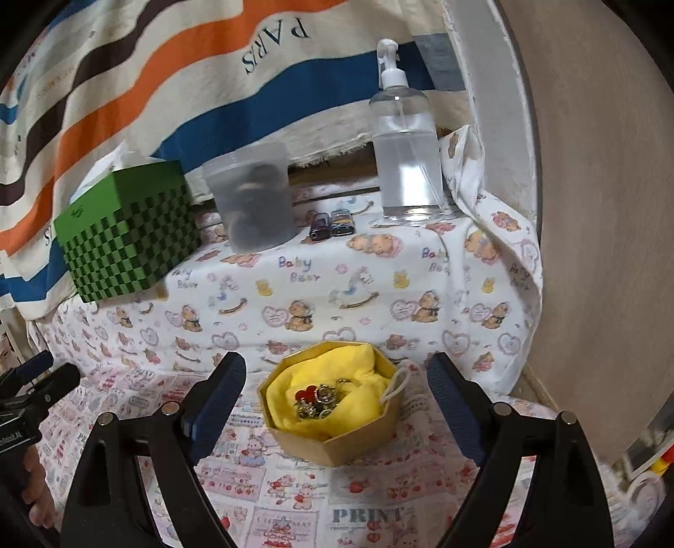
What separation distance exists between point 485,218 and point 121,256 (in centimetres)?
38.3

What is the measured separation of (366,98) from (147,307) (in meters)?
0.368

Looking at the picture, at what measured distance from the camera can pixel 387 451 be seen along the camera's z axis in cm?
18.5

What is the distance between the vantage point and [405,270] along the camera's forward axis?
0.777 feet

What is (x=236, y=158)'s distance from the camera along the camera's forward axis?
0.671 ft

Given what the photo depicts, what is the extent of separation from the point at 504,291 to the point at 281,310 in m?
0.245

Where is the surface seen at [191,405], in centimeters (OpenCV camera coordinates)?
(-4.8, 4.0, 6.9)

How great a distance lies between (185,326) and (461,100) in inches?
15.74

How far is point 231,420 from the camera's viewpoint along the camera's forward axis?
0.756 ft

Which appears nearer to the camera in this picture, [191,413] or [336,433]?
[191,413]

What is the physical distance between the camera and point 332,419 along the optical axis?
0.586 ft

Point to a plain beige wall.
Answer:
(590, 210)

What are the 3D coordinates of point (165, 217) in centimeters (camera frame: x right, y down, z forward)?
(-20.9, -8.2, 25.8)

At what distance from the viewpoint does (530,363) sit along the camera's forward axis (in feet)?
0.767

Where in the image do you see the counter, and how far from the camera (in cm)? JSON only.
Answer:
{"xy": [358, 295], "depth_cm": 24.9}

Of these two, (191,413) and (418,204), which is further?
(418,204)

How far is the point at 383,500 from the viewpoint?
0.138 m

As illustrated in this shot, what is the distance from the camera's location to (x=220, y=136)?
0.264 metres

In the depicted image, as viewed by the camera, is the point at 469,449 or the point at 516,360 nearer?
the point at 469,449
